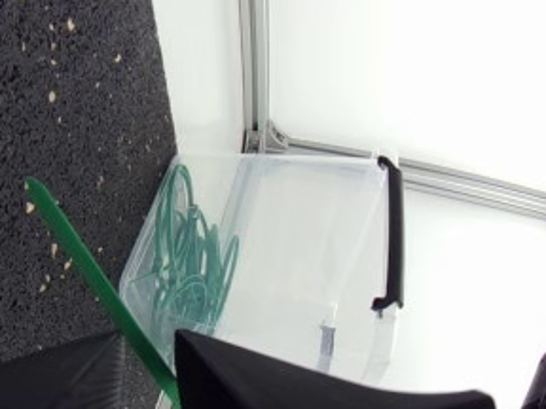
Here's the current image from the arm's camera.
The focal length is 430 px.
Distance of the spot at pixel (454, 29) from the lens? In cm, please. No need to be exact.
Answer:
Around 62 centimetres.
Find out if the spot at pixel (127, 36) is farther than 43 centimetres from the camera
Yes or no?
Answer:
No.
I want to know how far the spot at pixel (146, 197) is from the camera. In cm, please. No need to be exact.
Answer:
The depth is 30 centimetres.
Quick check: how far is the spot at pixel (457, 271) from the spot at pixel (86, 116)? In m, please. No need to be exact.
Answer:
Straight line: 0.70 metres.
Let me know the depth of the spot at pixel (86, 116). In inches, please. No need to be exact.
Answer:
Estimated at 8 inches.
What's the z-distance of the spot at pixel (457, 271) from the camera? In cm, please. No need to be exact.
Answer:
73 centimetres, roughly.
